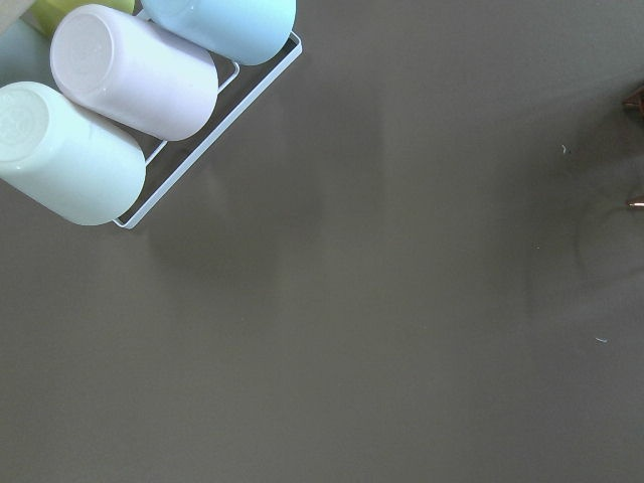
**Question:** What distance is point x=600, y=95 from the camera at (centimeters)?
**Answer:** 40

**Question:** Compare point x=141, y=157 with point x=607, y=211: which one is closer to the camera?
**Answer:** point x=141, y=157

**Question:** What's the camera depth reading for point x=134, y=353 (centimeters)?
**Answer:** 40

